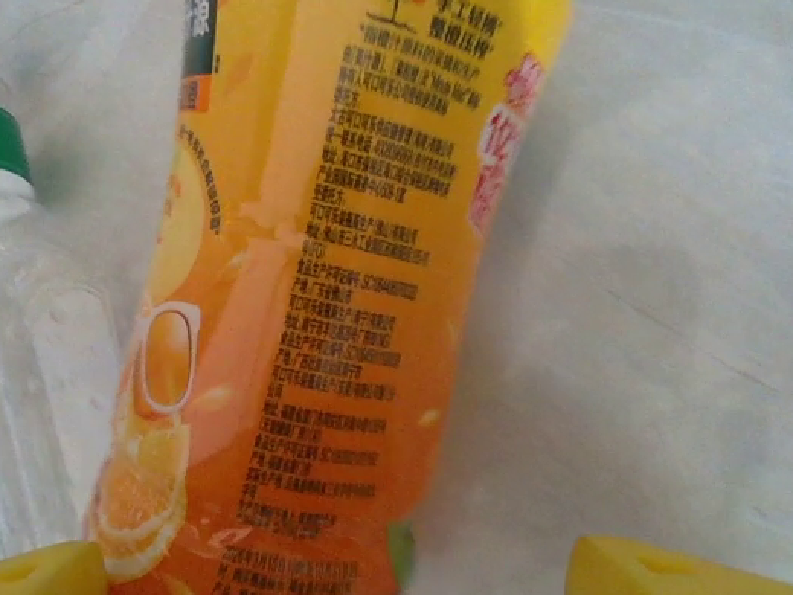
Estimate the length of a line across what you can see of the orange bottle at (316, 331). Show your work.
Real span ≈ 5.0 cm
Edges: (143, 299), (457, 357)
Span in pixels = √((457 − 143)² + (357 − 299)²) = 319 px
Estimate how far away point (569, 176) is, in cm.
12.1
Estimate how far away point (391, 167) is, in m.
0.08
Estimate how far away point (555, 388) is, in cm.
12.5
